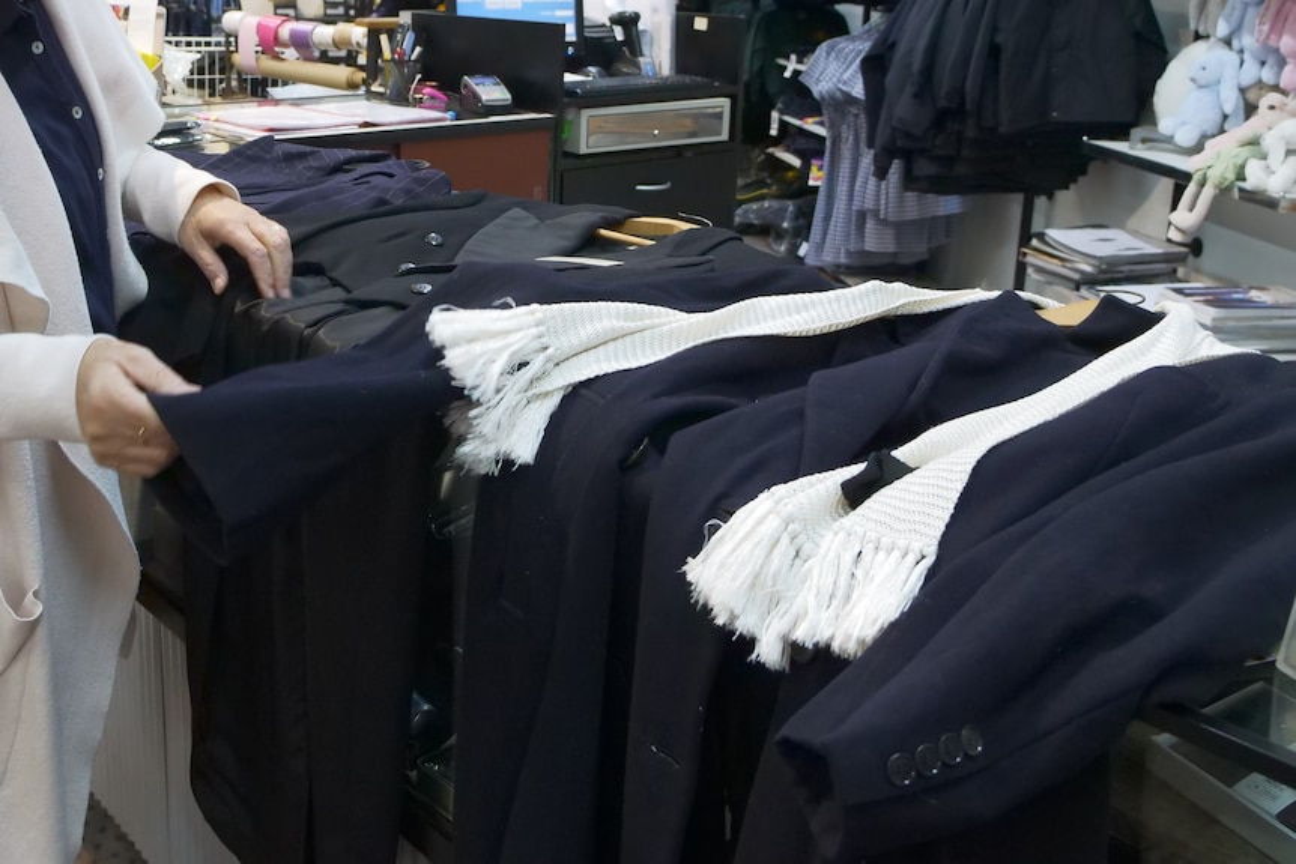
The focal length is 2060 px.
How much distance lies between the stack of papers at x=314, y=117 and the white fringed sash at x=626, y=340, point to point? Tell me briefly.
About 2.37 metres, straight-line.
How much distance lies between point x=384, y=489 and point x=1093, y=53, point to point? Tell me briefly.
About 3.34 metres, straight-line.
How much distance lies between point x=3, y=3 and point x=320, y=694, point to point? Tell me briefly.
About 1.06 metres, straight-line.
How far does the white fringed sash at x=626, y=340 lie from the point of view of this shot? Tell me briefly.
Depth: 2.69 metres.
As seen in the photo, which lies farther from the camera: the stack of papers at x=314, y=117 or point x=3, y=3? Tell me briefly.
The stack of papers at x=314, y=117 is the more distant one.
